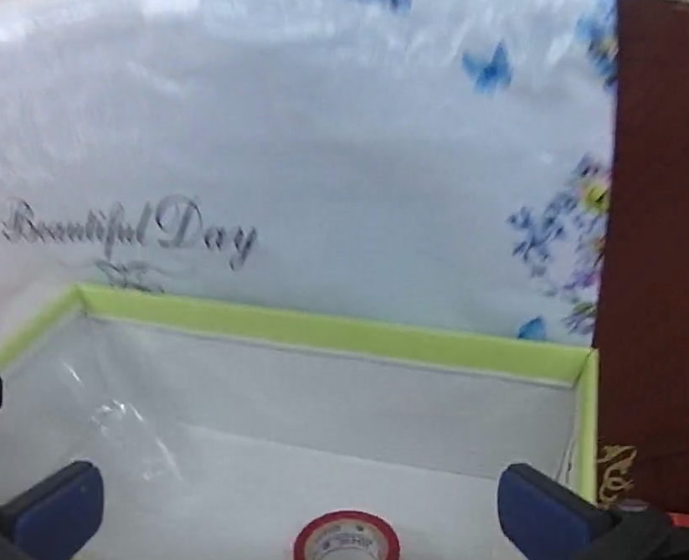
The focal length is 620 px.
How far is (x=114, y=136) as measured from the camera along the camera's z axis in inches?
11.18

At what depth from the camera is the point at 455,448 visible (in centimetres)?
29.4

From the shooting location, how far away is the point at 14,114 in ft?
0.97

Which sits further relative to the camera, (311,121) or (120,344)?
(120,344)

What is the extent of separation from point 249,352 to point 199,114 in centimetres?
11.9

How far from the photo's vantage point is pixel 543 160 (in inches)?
9.19

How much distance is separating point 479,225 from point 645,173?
73 mm

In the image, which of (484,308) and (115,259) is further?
(115,259)

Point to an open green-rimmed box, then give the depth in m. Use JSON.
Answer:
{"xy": [339, 332], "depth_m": 0.285}

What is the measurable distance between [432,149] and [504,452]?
0.15 meters

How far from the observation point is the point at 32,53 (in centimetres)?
27.7

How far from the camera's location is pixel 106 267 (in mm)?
323

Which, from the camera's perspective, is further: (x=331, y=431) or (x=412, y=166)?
(x=331, y=431)

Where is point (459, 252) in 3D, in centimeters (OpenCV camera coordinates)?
(4.8, -1.2, 26.0)

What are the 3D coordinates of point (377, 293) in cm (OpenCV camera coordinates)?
(1.5, 0.6, 27.9)

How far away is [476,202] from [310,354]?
0.11 m

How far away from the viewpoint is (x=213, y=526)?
0.941ft

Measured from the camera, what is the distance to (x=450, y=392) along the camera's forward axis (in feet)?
0.92
